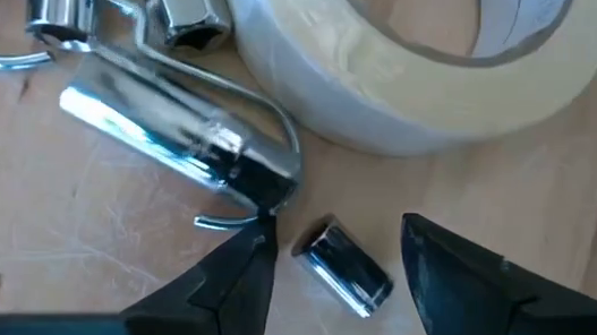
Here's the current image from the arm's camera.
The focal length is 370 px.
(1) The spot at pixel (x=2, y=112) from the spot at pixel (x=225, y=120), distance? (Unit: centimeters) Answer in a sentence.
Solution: Measured in 3D, the distance from the spot at pixel (x=2, y=112) to the spot at pixel (x=225, y=120) is 5.8 centimeters.
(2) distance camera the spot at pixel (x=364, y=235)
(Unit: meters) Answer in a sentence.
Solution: The estimated depth of the spot at pixel (x=364, y=235) from the camera is 0.115 meters.
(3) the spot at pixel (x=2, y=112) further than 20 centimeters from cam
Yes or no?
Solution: No
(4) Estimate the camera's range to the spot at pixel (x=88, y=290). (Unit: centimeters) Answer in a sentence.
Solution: In this image, the depth of the spot at pixel (x=88, y=290) is roughly 9.5 centimeters.
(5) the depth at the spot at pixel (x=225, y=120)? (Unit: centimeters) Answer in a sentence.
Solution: The spot at pixel (x=225, y=120) has a depth from the camera of 9.2 centimeters.
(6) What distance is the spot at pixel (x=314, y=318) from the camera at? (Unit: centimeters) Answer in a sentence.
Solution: From where the picture was taken, the spot at pixel (x=314, y=318) is about 10.9 centimeters away.
